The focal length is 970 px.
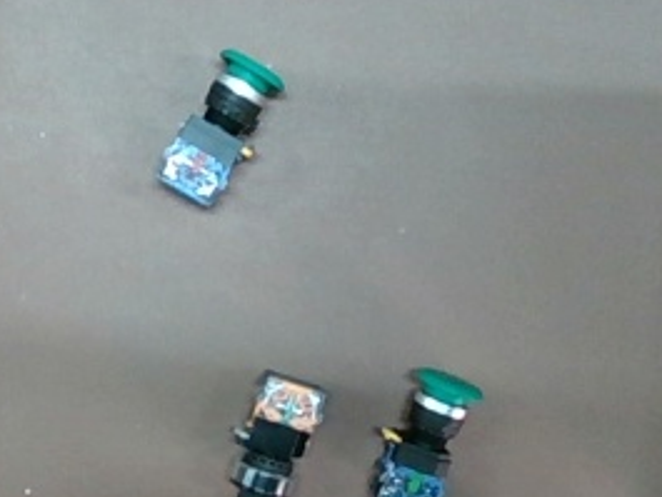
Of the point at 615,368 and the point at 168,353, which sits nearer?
the point at 168,353

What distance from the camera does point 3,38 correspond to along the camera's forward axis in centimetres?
52.7

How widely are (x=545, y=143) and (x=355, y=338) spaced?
0.490 ft

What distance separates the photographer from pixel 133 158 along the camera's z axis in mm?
538

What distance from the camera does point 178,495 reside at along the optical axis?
54.6 cm

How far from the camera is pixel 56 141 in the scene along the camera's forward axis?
532 mm

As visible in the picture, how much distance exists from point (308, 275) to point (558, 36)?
0.187 meters

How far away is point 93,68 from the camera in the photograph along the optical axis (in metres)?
0.535

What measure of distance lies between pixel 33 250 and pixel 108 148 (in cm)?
7.1

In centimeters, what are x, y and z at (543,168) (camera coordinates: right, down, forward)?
(11.5, -4.2, 57.1)

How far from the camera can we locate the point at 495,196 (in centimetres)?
56.8

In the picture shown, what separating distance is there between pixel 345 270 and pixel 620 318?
0.159 metres

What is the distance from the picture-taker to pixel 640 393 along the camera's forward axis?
1.909ft

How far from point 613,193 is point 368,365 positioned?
0.543 feet

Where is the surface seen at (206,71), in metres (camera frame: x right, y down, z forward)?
(-0.070, -0.097, 0.543)

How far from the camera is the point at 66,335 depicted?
21.05 inches

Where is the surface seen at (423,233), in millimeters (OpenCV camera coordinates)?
(50, -7, 562)

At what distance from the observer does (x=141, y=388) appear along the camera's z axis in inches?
21.31

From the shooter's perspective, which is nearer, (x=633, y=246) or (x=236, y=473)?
(x=236, y=473)

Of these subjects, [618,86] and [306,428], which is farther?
[618,86]

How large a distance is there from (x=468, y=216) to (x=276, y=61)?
0.450ft
